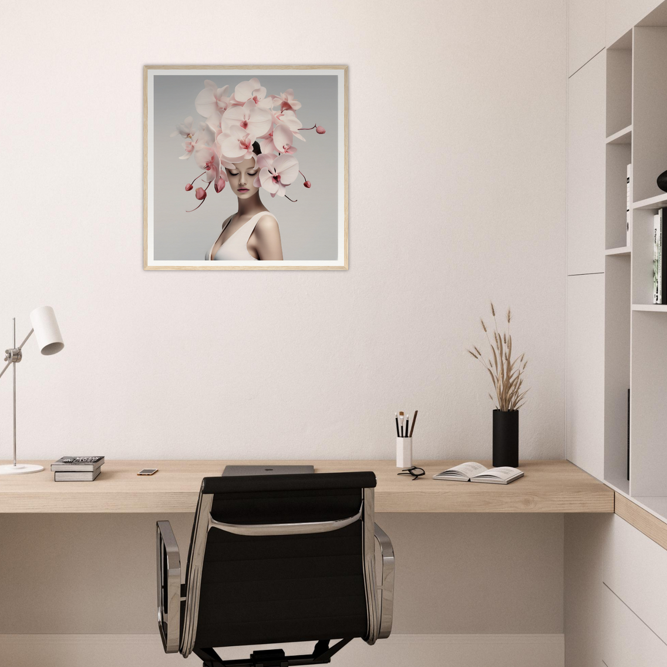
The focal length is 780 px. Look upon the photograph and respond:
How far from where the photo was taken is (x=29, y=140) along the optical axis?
291cm

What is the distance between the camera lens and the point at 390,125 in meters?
2.94

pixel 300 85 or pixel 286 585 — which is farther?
pixel 300 85

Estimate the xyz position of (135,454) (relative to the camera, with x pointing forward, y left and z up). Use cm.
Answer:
(293, 75, -45)

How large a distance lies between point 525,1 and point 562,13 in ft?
0.48

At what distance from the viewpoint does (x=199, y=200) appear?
9.64 ft

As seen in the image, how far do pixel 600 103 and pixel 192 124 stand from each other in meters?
1.45

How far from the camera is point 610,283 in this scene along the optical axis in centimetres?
252

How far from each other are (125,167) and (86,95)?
1.00 ft

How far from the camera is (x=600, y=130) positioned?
8.48 ft

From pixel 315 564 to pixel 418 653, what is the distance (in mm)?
1193

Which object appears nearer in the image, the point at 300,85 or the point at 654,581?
the point at 654,581

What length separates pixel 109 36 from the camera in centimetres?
291

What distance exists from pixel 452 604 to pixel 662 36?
2.07 m

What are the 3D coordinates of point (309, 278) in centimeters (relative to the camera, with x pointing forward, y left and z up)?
(294, 9, 21)

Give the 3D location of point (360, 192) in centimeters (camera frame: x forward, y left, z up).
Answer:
(294, -10, 53)

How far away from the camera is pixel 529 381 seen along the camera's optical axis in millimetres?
2973

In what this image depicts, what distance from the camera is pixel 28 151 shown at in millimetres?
2905

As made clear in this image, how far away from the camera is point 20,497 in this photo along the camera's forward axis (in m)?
2.42

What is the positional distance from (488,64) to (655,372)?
1.32 m
